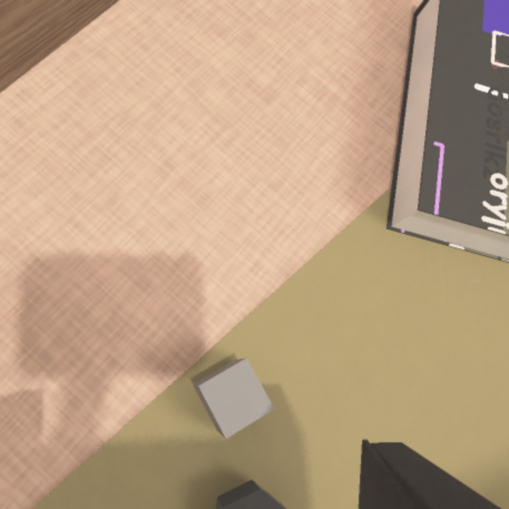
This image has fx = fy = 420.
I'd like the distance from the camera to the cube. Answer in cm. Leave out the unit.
14.9
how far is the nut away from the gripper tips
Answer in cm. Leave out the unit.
6.9
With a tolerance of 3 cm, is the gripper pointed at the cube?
yes
